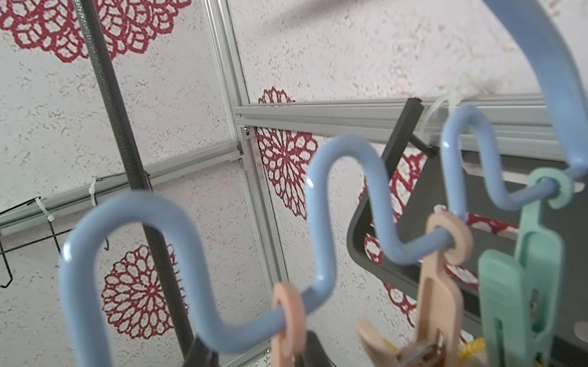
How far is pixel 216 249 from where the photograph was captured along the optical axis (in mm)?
686

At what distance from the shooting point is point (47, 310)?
1.810ft

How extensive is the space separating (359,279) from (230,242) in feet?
0.976

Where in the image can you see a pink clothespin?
(284, 318)

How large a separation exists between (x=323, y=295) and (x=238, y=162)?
585 mm

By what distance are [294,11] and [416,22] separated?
7.34 inches

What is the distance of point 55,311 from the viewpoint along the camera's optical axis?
0.558m

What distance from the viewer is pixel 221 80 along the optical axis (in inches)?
24.60

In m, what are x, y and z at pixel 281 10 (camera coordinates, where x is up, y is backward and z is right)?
(0.217, -0.447, -0.019)

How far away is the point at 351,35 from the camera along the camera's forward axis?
0.353 metres

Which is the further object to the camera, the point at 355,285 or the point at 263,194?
the point at 263,194

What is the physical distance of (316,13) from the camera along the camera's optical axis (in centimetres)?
38.8

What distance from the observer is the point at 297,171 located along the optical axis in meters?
0.558

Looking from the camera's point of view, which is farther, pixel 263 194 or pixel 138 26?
pixel 263 194

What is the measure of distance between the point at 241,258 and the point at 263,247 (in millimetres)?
51

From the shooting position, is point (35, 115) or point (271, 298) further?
point (271, 298)

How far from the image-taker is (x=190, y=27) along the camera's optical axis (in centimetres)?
58.5

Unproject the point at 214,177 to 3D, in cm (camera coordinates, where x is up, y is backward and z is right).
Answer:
(1.3, -65.5, -15.6)
